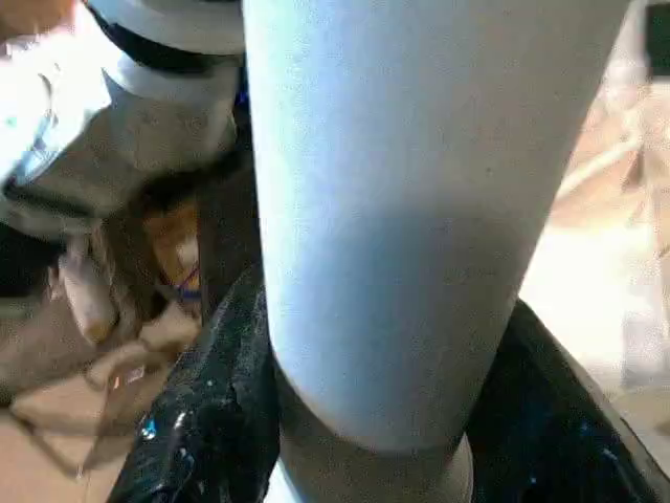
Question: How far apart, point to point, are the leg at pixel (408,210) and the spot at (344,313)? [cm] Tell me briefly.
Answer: approx 1.8 cm

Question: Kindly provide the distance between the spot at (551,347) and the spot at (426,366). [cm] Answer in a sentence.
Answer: The distance is about 2.4 cm.

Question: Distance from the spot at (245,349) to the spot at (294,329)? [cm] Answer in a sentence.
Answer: The distance is about 1.0 cm.

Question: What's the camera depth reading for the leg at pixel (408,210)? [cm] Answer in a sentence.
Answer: It's roughly 4.9 cm from the lens.

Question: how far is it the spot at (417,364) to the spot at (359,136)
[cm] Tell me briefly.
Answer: About 3.5 cm apart.

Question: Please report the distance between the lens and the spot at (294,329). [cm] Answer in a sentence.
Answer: The spot at (294,329) sits about 6.4 cm away.

